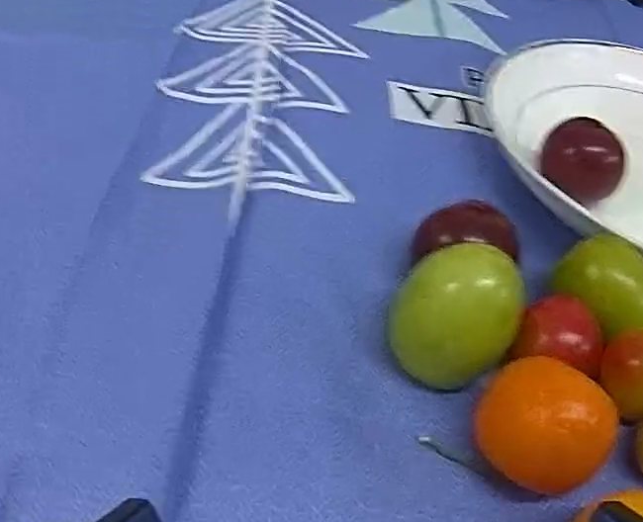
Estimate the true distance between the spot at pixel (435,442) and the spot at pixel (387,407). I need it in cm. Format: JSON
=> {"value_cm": 1.7}
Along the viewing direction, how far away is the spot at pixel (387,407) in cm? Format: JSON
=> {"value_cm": 20.9}
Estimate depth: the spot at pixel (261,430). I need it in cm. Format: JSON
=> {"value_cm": 19.7}
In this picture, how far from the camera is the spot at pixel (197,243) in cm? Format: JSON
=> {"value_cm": 24.7}
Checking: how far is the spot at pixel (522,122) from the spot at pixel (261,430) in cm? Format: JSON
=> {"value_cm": 20.3}
